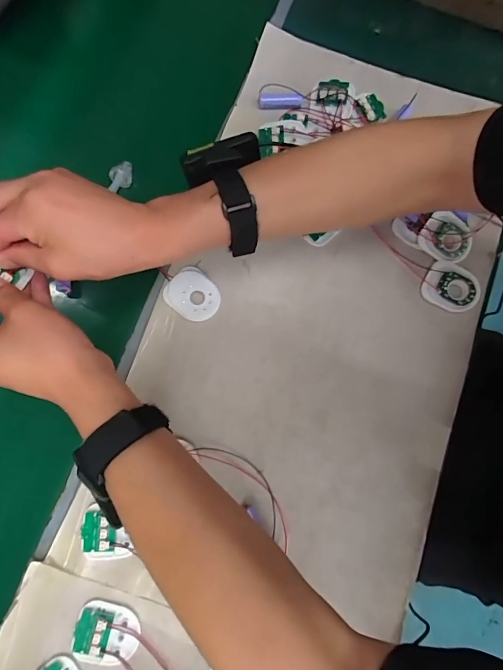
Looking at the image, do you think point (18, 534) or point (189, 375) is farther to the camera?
point (18, 534)

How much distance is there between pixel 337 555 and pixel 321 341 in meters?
0.21

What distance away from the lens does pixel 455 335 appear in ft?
1.36

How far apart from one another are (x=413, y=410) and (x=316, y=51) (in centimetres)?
44.3

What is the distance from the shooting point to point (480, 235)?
0.42 meters

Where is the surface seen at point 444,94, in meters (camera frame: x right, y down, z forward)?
(0.235, -0.293, 0.471)

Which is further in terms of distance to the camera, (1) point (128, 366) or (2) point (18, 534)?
(2) point (18, 534)

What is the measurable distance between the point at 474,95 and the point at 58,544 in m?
0.67

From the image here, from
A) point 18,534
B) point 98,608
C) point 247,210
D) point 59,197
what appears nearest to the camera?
point 59,197

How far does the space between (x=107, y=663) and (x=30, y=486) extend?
260 mm

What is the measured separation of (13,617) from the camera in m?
0.35

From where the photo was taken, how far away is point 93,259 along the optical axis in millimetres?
285

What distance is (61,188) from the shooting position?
0.27 meters

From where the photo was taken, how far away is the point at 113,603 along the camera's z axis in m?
0.36

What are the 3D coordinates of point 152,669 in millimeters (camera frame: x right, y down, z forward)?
(-89, 302, 349)

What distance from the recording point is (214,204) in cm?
29.5

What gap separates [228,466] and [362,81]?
0.48m

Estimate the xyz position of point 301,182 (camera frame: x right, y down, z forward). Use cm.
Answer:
(3.9, -11.9, 30.3)

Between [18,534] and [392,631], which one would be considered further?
[18,534]

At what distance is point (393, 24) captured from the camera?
1.599 feet

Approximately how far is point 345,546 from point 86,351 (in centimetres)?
30.1

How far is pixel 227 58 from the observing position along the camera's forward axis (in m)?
0.81

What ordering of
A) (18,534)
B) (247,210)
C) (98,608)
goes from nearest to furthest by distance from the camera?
(247,210), (98,608), (18,534)
